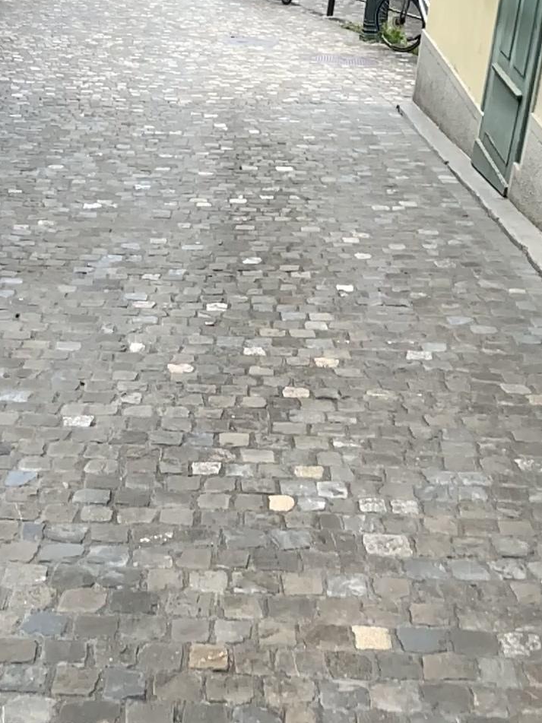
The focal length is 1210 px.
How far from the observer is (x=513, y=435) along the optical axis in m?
3.66

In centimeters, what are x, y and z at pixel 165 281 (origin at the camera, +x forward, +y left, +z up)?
(496, 43, 33)

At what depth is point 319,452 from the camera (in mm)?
3464

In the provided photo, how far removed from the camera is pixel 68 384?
385cm

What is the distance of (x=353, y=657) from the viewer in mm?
2493

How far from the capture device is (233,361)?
4.12m

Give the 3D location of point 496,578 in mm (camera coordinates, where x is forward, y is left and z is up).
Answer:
(2831, -516, -498)

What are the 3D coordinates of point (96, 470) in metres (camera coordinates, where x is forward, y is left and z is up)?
(3.28, 0.47, -0.29)

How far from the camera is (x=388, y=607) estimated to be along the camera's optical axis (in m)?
2.69

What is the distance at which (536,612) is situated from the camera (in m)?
2.69

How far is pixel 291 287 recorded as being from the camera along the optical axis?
16.3ft

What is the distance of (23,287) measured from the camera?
15.7 feet
